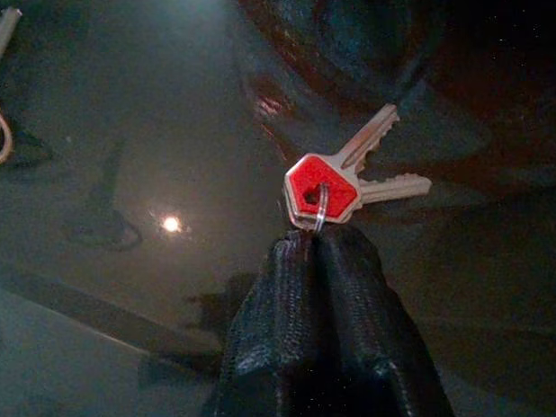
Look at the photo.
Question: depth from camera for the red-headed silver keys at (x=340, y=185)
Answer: 4.3 inches

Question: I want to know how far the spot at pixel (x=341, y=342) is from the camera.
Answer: 2.4 inches

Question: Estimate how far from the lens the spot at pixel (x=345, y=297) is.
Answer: 2.7 inches

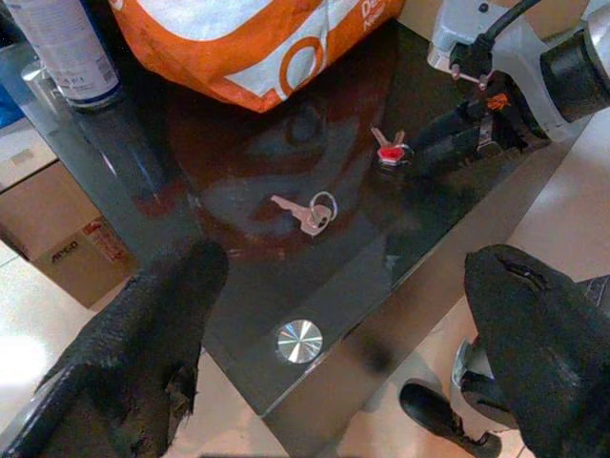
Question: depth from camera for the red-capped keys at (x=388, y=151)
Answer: 12.8 inches

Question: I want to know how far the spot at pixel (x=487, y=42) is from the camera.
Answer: 8.0 inches

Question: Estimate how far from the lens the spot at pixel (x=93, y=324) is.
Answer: 2.5 inches

